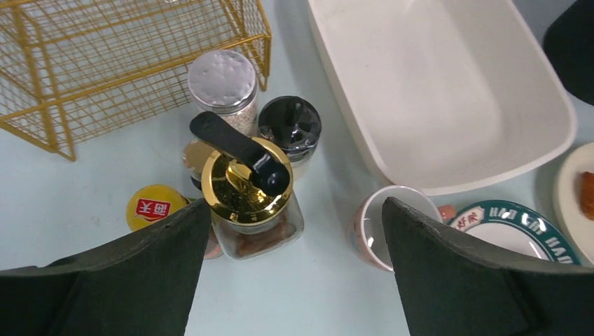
Question: Can you see if the bead-filled jar at (221, 73) is left of the fingertips?
1) No
2) Yes
Answer: 2

Question: Does the TCP fall short of the bead-filled jar at (221, 73) after 4in along its heading?
1) Yes
2) No
Answer: 1

